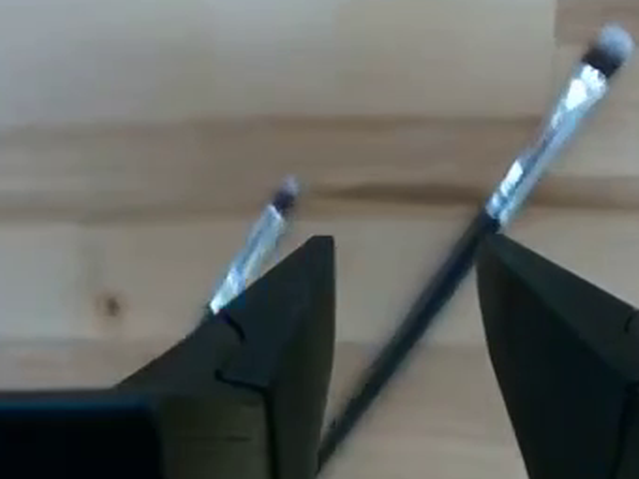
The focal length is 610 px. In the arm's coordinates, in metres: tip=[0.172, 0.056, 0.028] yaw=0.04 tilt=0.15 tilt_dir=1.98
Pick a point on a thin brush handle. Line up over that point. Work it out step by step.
Thin brush handle: pixel (443, 287)
Where the gripper would land: (413, 198)
Error right in the image ≈ 0.008 m
Error up in the image ≈ -0.022 m
Image right, in the arm's axes = (cos(yaw), sin(yaw)) = (cos(0.04), sin(0.04)) = (0.999, 0.040)
Image up, in the arm's axes = (-sin(yaw), cos(yaw)) = (-0.040, 0.999)
Move = error right × image right + error up × image up = 0.008 × (0.999, 0.040) + (-0.022) × (-0.040, 0.999) = (0.009, -0.022) m
New position = tip + move = (0.172, 0.056) + (0.009, -0.022) = (0.181, 0.034) m
Distance to move = √(0.009² + (-0.022)²) = 0.024 m
Lined up before moving (within 0.02 m)? 0.024 ≥ 0.02, so no
